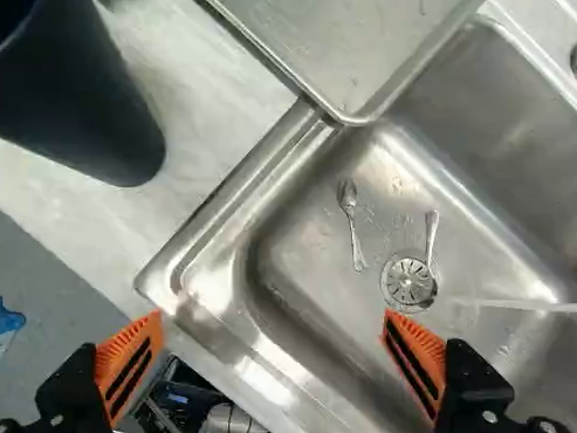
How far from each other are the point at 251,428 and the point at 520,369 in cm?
57.0

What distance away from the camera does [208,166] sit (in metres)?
0.248

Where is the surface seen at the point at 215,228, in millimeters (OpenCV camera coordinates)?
(-65, 11, 241)

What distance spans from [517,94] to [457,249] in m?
0.242

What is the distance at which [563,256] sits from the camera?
439 millimetres

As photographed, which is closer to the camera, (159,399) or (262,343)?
(262,343)

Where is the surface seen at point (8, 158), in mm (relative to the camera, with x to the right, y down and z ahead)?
(-240, -50, 225)

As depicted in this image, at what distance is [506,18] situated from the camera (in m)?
0.319

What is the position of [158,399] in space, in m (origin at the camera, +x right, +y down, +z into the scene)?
(-0.364, 0.512, 0.688)

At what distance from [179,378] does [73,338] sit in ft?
1.280

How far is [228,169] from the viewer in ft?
0.820

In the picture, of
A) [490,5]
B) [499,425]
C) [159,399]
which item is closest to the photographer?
[499,425]

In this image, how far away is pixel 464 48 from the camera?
0.338 metres

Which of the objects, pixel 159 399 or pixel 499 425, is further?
pixel 159 399

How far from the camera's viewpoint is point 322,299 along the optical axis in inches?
17.62

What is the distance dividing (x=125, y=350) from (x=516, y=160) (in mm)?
491

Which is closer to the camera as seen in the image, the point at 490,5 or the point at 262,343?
the point at 262,343

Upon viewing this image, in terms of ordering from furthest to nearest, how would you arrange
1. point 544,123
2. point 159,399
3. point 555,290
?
1. point 159,399
2. point 555,290
3. point 544,123

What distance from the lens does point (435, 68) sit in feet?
1.169

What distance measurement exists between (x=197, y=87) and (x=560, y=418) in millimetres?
621

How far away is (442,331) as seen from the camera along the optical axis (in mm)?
469

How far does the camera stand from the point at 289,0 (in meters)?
0.271

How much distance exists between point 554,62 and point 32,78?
1.464 feet
